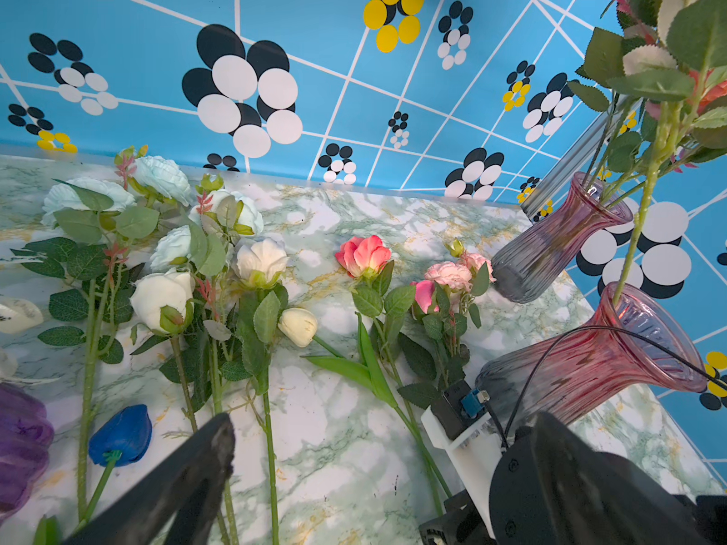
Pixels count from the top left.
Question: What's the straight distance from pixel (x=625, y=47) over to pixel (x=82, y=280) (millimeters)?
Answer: 595

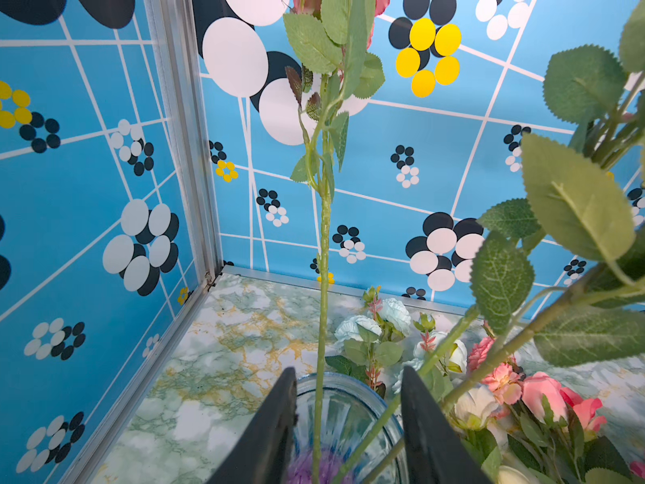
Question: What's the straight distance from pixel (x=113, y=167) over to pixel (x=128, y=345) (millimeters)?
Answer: 240

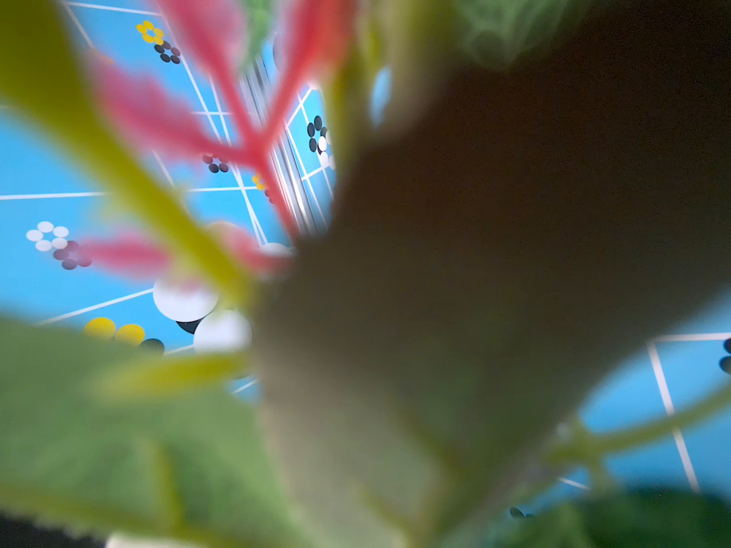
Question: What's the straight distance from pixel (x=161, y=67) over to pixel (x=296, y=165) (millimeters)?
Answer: 225

